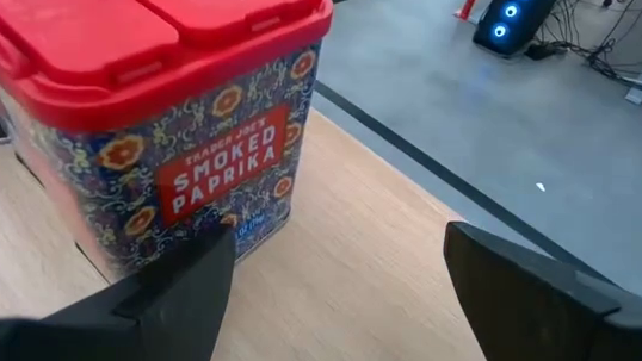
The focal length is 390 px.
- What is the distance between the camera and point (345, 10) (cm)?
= 233.4
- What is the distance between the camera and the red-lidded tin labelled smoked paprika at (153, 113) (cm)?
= 6.2
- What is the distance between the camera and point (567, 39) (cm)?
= 239.2
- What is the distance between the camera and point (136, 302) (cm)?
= 6.2
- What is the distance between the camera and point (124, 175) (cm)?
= 6.7
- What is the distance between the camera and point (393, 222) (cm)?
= 14.8
